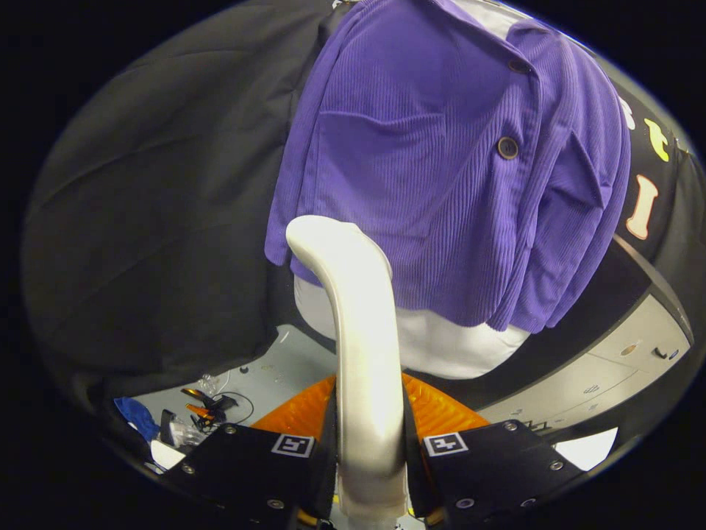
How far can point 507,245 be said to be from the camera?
15.7cm

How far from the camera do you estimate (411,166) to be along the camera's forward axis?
177mm

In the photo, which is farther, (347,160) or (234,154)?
(234,154)

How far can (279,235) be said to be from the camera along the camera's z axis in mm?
279

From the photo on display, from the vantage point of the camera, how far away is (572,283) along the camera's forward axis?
0.164 meters

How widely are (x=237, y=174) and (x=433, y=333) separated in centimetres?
71.6

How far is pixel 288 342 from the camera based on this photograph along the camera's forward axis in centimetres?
132.3

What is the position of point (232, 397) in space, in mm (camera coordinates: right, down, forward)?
(-658, 789, 970)

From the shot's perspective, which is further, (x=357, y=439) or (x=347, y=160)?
(x=347, y=160)

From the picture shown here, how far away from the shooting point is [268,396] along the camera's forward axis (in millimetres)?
1031

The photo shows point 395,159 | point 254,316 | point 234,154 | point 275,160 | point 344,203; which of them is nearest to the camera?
point 395,159

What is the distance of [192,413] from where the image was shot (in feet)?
2.554

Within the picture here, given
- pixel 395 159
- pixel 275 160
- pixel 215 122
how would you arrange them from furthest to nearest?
pixel 275 160 > pixel 215 122 > pixel 395 159

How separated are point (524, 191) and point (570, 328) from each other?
29.7 cm

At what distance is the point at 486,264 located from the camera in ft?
0.569

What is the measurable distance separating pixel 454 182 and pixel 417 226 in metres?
0.053

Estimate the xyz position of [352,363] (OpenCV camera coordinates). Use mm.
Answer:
(-1, 51, 101)

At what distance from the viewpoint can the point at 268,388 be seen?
1.069m

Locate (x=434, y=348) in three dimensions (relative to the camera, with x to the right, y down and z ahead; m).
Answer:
(0.093, 0.110, 0.250)

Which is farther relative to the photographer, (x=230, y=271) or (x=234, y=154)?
(x=230, y=271)

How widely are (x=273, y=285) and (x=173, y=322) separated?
464mm

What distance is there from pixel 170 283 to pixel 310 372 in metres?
0.912

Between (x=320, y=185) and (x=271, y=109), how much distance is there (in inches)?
25.05
